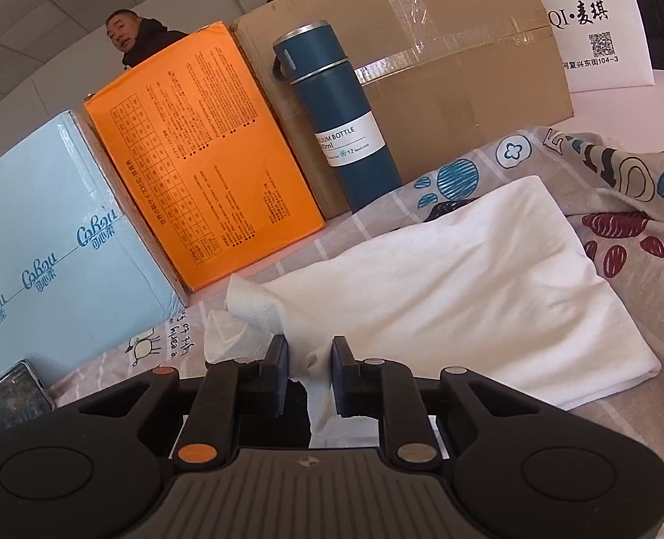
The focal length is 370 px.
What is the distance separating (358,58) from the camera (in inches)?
15.51

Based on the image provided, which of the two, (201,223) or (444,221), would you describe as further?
(201,223)

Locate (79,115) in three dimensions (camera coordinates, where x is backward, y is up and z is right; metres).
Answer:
(-0.325, 0.174, -0.283)

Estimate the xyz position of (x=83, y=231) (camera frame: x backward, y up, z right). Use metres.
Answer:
(-0.346, 0.040, -0.274)

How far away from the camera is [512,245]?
222 mm

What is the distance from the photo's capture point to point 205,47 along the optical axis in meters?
0.36

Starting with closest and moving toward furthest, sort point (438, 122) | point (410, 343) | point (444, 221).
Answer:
1. point (410, 343)
2. point (444, 221)
3. point (438, 122)

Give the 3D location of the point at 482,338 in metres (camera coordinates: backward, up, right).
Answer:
(-0.183, -0.036, 0.079)

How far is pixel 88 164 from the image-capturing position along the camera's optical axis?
332 millimetres

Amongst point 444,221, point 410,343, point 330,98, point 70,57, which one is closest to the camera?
point 410,343

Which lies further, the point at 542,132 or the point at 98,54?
the point at 98,54

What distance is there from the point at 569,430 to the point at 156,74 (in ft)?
1.54

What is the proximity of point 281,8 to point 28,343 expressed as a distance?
0.51 metres

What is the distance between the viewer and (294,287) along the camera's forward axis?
0.29m

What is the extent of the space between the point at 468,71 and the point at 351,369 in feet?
1.49

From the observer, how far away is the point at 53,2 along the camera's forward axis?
5.931 ft

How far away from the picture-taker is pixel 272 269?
0.40 metres

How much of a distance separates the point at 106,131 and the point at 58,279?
0.617 ft

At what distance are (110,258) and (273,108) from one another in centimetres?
25.8

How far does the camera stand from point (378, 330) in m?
0.23

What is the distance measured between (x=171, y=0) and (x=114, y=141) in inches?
160.01

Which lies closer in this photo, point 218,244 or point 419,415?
point 419,415

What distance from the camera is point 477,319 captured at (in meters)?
0.19
